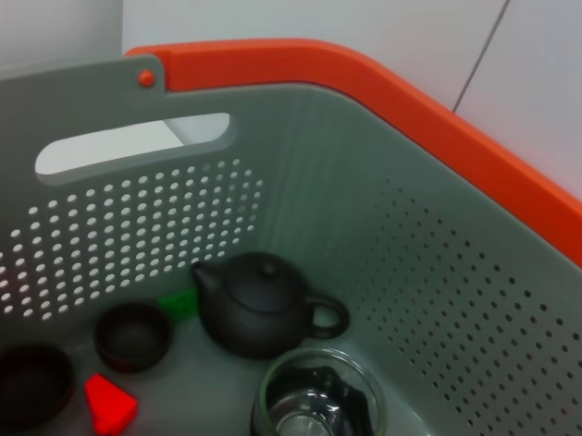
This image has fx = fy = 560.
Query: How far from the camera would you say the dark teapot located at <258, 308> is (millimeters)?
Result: Roughly 355 millimeters.
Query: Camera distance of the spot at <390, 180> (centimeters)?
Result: Looks like 33.4 centimeters.
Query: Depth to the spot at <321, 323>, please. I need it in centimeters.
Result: About 40.0 centimeters from the camera.
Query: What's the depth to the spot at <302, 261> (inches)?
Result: Maybe 16.3 inches.
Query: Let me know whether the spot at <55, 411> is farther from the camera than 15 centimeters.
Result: yes
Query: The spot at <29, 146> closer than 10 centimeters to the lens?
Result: no
